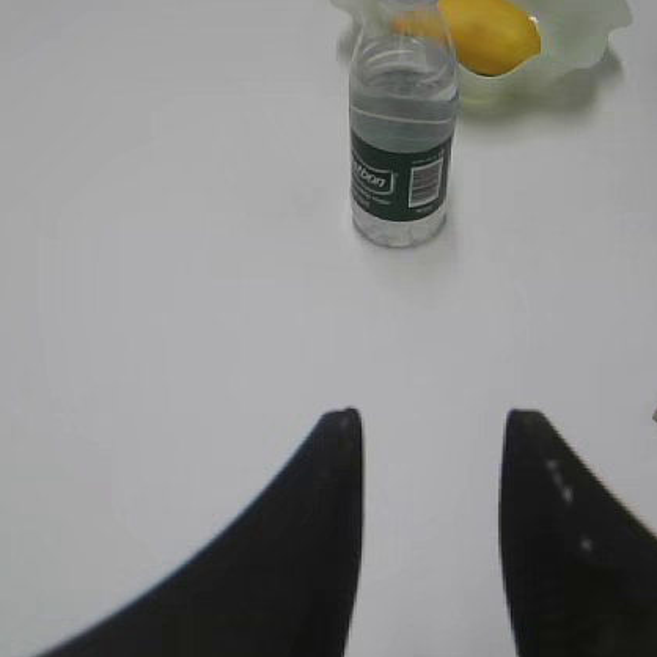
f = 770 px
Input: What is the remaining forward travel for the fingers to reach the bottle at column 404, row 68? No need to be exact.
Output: About 29 centimetres.
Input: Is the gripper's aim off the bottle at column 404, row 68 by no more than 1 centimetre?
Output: No.
